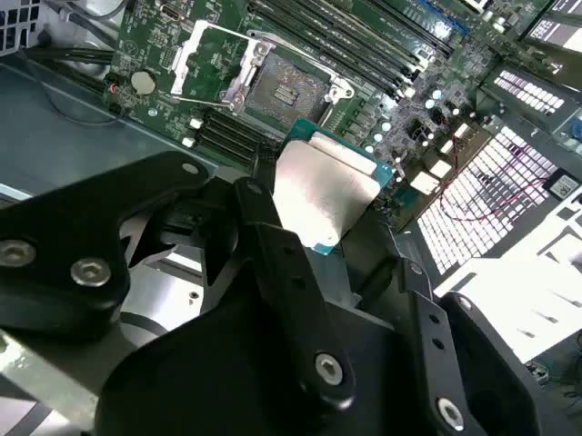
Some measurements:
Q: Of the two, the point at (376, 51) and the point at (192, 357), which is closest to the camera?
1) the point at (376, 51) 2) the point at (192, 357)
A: 2)
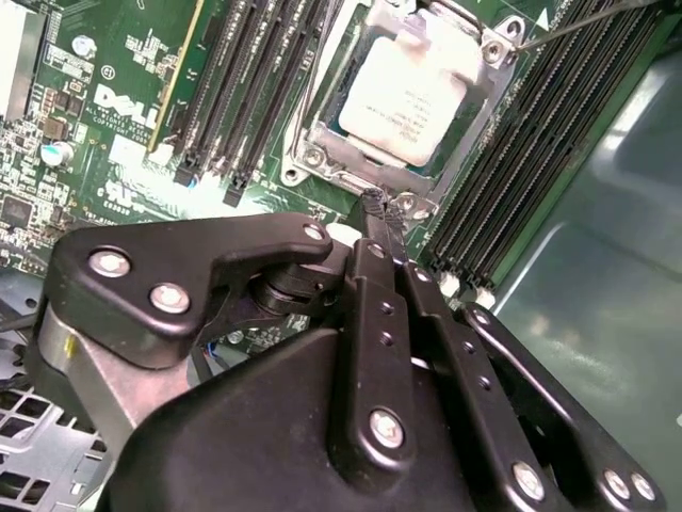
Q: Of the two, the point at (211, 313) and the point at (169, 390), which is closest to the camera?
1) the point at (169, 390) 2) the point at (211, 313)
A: 1)
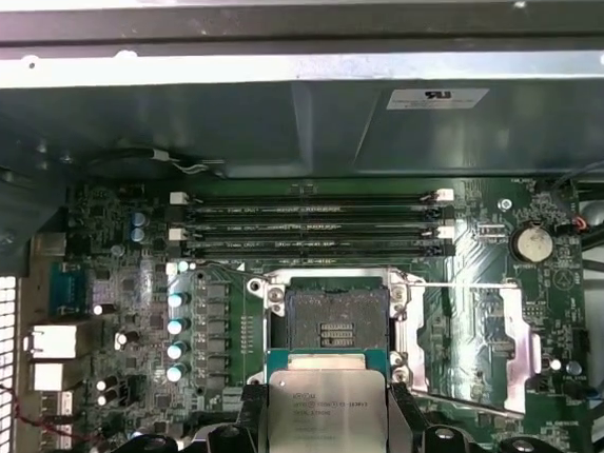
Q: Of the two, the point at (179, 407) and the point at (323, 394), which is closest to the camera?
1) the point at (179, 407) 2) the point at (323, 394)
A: 2)
